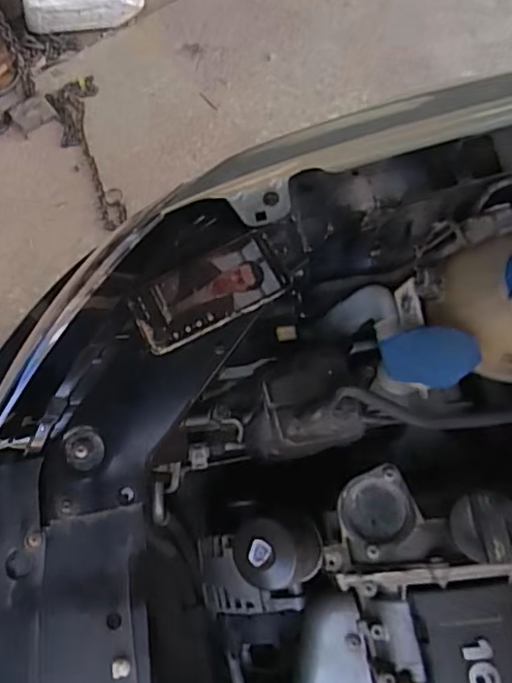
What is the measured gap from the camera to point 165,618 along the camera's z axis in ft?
3.268

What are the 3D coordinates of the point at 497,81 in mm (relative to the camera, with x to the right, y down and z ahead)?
(260, -291, 717)

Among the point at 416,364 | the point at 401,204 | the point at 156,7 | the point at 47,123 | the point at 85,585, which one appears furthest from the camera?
the point at 156,7

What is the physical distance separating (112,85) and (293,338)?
3.899 ft

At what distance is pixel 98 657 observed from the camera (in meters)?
0.540

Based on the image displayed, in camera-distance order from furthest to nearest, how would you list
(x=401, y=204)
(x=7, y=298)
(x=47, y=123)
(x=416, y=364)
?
(x=47, y=123) > (x=7, y=298) > (x=401, y=204) > (x=416, y=364)

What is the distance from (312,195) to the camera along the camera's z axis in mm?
688

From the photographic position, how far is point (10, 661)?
1.781ft

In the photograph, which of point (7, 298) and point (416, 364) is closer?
point (416, 364)

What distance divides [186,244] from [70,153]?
101.1 centimetres

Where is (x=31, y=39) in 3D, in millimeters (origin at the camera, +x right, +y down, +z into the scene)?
(-640, -867, 1588)

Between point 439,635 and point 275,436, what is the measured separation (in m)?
0.232

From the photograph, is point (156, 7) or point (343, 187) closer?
point (343, 187)

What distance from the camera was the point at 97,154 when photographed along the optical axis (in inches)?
61.28

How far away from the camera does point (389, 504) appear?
618 millimetres

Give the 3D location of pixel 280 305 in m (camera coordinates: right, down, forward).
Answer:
(0.022, -0.041, 0.668)

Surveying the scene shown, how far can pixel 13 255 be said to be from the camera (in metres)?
1.370

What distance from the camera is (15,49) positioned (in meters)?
1.496

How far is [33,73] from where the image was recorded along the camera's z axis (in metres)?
1.556

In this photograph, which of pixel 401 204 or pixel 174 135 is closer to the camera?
pixel 401 204

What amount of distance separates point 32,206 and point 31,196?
34 millimetres

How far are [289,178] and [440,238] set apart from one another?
172mm

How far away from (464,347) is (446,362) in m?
0.021
